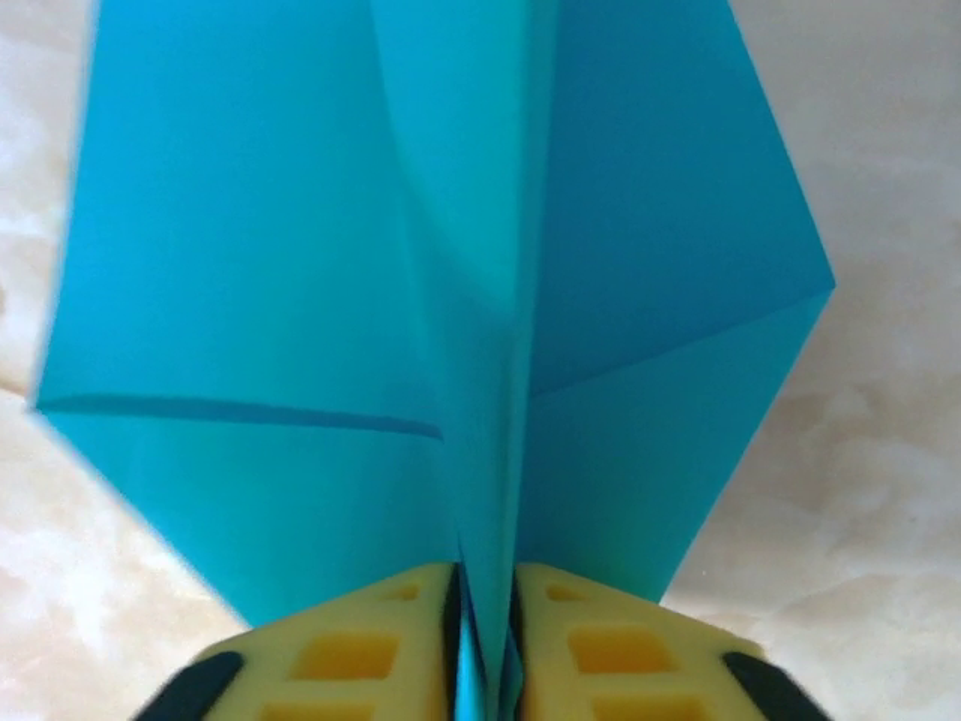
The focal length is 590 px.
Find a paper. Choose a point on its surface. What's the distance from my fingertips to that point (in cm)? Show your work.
Where the fingertips would meet: at (484, 590), depth ≈ 9.3 cm
Paper: at (439, 281), depth ≈ 9.4 cm
Forward = object depth − fingertip depth = 9.4 − 9.3 = 0.1 cm
Right of the fingertips ≈ -0.7 cm
Down from the fingertips ≈ -4.9 cm
Total distance = √(forward² + right² + down²) = √(0.1² + (-0.7)² + (-4.9)²) = 5.0 cm
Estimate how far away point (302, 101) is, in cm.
9.0
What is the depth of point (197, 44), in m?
0.089
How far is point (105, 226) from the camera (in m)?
0.097
